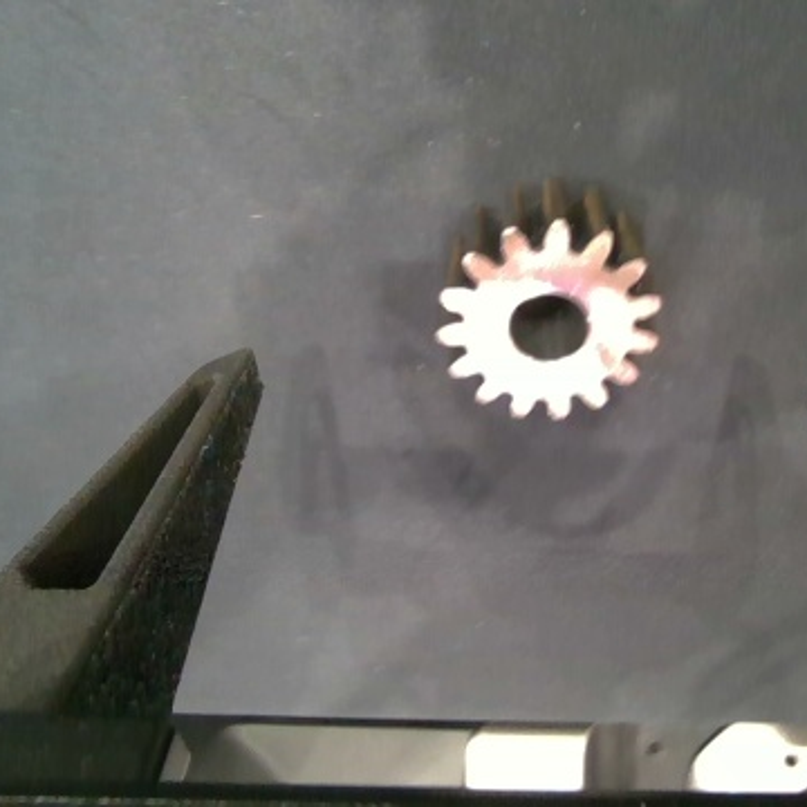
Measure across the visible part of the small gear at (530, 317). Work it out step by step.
Real size ≈ 3.5 cm
Edges: (450, 312), (636, 324)
Size in the image = √((636 − 450)² + (324 − 312)²) = 186 px
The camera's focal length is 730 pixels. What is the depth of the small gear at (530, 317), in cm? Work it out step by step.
Depth = focal length × real size ÷ size in the image = 730 × 3.5 ÷ 186 = 13.7 cm
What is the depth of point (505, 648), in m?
0.232
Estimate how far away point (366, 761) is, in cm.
33.1
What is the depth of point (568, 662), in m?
0.234
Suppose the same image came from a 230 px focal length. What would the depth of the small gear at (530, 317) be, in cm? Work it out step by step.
Depth = focal length × real size ÷ size in the image = 230 × 3.5 ÷ 186 = 4.3 cm
